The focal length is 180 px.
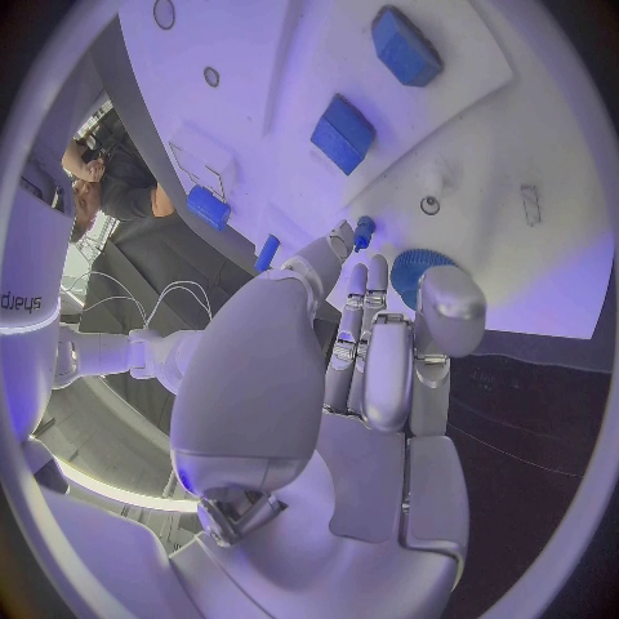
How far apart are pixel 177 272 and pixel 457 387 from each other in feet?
6.25

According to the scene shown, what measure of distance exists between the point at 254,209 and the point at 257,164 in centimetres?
7.2

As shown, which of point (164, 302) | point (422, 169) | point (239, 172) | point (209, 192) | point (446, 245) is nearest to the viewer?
point (422, 169)

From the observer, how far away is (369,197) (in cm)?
9.6

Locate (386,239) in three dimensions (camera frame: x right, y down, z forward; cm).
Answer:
(5.3, -4.1, 11.5)

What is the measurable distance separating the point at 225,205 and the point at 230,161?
0.10 m

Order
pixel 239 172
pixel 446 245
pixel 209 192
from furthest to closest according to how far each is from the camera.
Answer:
pixel 209 192
pixel 239 172
pixel 446 245

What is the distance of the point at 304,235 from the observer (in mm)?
168

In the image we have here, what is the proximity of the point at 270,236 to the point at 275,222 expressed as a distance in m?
0.02

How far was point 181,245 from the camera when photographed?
1.28m

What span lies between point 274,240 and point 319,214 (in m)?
0.08

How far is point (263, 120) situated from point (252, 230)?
0.18 m

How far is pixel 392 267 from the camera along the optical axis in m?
0.12

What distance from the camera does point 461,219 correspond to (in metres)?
0.07

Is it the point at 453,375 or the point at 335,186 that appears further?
the point at 453,375

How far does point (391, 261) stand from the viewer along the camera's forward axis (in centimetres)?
12.8

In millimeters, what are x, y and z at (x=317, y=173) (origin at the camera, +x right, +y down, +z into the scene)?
(3, -68, 94)

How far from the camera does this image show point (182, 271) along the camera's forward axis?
1.25 m

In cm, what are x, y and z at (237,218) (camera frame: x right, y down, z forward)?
(-11.4, -11.3, 23.9)

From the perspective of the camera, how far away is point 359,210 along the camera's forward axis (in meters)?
0.11

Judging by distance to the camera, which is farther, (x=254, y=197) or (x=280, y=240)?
(x=280, y=240)

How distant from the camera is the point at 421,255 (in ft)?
0.32

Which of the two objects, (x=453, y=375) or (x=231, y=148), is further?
(x=453, y=375)
